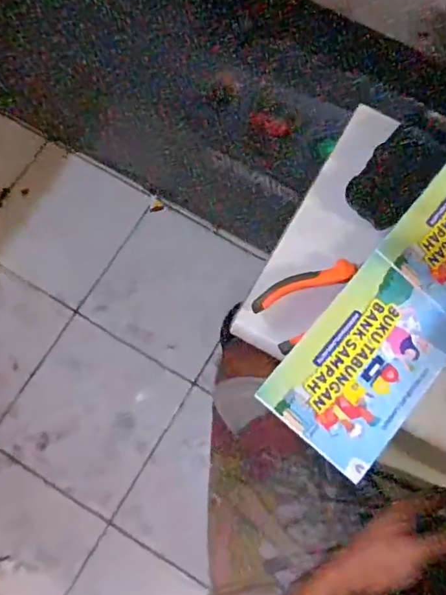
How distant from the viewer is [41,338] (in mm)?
1172

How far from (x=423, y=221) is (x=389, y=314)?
8.8 cm

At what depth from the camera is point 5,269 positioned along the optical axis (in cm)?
118.2

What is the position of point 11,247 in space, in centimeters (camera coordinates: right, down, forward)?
(-45.7, -11.5, 119.0)

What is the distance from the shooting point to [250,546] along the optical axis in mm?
504

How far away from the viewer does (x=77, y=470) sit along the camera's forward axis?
113.9 cm

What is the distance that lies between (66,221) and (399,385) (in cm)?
97.2

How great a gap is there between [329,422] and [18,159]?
102.6cm

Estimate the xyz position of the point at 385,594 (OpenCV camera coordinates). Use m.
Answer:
(0.141, 0.252, 0.435)

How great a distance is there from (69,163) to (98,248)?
205mm

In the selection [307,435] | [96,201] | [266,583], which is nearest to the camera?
[307,435]

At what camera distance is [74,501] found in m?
1.133

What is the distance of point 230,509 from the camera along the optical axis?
526 mm

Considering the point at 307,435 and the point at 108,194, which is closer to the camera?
the point at 307,435

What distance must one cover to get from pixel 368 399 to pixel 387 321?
65mm

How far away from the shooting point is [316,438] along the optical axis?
403 millimetres

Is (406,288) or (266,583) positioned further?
(266,583)

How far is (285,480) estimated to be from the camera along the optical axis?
523 millimetres

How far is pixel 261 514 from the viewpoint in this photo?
515 mm

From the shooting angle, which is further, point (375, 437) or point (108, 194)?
point (108, 194)

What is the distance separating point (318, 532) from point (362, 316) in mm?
228

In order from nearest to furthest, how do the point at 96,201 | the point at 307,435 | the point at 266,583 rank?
the point at 307,435, the point at 266,583, the point at 96,201

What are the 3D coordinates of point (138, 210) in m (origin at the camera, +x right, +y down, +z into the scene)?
(-0.193, -0.211, 1.234)
